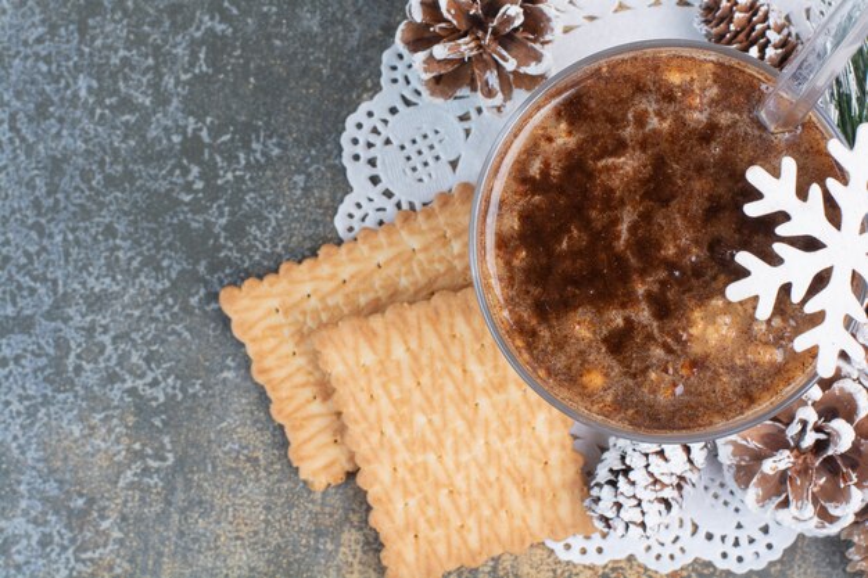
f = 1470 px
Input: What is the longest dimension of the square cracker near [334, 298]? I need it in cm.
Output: I'd guess 7.1 centimetres.
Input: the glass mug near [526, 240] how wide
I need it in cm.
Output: Something like 8.4 centimetres.
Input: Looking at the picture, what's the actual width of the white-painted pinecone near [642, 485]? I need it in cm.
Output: Maybe 3.1 centimetres.
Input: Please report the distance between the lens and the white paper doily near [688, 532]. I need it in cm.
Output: 35.8 centimetres or so.
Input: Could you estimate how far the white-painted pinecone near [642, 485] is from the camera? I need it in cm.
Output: That's 34.0 centimetres.
